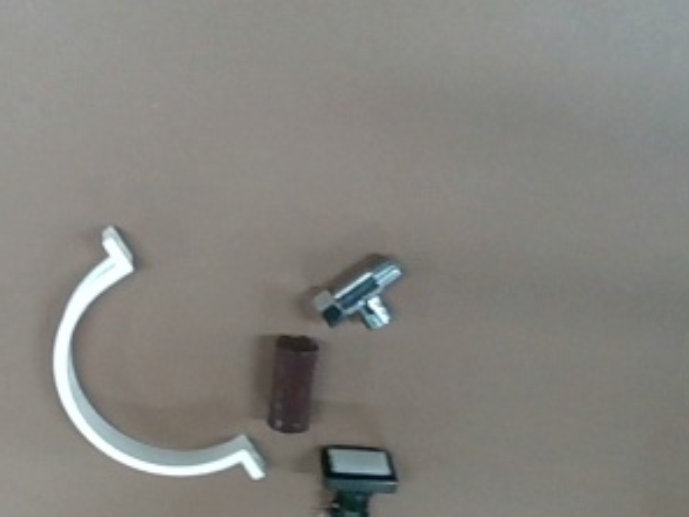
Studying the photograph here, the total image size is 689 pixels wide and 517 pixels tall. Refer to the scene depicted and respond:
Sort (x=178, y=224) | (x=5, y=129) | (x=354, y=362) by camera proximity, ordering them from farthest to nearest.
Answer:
(x=354, y=362)
(x=178, y=224)
(x=5, y=129)

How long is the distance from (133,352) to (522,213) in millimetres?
276

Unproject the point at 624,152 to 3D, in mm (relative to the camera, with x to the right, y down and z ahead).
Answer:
(181, -69, 612)

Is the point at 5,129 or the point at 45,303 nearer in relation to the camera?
the point at 5,129

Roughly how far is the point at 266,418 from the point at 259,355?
1.89 inches

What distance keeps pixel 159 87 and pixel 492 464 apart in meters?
0.357

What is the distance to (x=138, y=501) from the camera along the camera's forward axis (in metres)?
0.636

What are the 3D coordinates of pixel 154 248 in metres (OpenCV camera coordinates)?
(-0.125, -0.007, 0.582)

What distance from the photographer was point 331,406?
25.02 inches

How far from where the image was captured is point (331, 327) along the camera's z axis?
610 mm

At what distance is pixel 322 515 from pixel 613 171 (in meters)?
0.315

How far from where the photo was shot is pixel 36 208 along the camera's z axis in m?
0.562

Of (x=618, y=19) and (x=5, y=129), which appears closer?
(x=5, y=129)

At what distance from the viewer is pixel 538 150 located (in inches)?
23.76

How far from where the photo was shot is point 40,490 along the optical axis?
24.44 inches

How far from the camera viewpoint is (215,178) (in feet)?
1.887

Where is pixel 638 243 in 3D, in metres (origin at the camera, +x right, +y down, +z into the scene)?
(0.196, -0.010, 0.634)

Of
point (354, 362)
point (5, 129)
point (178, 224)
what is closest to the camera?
point (5, 129)

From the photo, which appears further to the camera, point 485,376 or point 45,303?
point 485,376

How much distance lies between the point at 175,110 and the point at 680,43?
0.322 m

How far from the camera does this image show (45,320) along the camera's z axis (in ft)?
1.919

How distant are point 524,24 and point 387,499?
0.343 m

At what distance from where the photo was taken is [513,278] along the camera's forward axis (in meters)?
0.628
